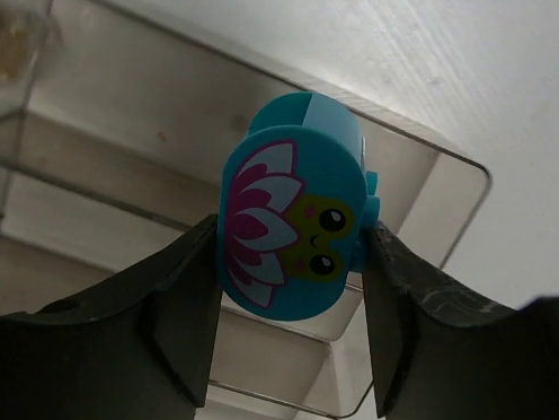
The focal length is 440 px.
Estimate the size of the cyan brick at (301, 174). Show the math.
Real size ≈ 7.2 cm
Opposite edges: (288, 321), (309, 93)
Size in the image = sqrt((309 - 288)^2 + (321 - 93)^2) = 229 px
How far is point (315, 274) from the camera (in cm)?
12.6
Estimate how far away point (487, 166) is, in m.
0.26
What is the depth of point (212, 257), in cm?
12.3
